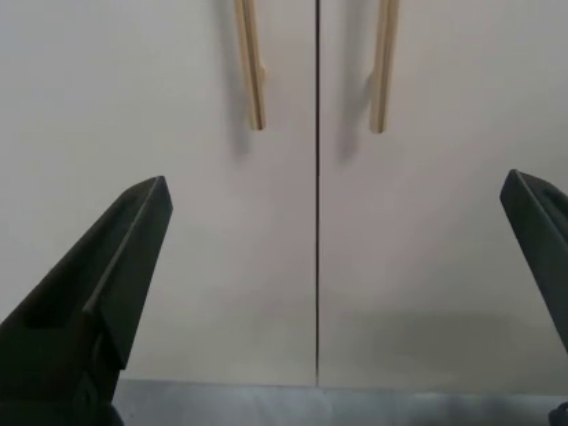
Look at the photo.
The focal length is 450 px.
Prompt: Depth reading at the cabinet doors near (73, 94) (centimetres)? A rough figure will do.
Response: 32 centimetres

Prompt: How far is pixel (235, 363) from where the picture was taken (centimetres)? A rough figure will do.
Response: 61 centimetres

Prompt: Distance to pixel (370, 401) exceeds distance to pixel (178, 11) by how much (centimetres)? A rough figure will do.
Response: 49 centimetres

Prompt: Find the depth of pixel (428, 195). [centimetres] A rough figure will do.
Response: 37 centimetres

